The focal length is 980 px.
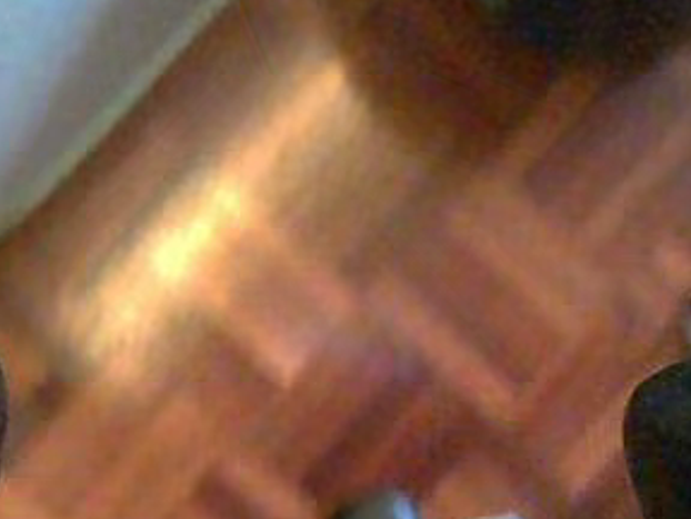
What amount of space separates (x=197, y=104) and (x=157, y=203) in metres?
0.067

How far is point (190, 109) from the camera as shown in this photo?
0.616 metres

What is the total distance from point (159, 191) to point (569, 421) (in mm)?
303

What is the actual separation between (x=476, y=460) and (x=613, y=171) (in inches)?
8.11

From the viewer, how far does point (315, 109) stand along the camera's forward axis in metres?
0.625

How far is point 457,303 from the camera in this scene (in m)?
0.634

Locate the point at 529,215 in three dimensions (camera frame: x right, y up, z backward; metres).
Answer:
(0.116, 0.027, -0.642)

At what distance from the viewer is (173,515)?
1.976ft

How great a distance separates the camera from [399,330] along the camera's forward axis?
62.6cm

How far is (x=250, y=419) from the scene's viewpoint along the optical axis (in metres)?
0.612

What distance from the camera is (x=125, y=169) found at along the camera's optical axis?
2.004 ft

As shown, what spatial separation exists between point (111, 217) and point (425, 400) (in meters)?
0.233

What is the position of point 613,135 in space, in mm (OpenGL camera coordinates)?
(171, 78, -653)

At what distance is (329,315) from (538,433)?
15.6 cm

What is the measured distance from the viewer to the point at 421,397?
0.627 metres

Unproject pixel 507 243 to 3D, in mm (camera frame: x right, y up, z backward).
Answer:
(102, 8, -639)

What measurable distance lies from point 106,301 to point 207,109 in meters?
0.138

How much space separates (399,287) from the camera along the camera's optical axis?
62.9 centimetres
